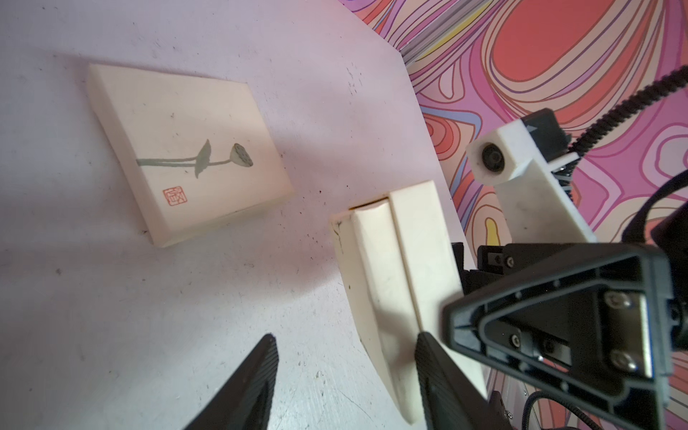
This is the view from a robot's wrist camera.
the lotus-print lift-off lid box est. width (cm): 9
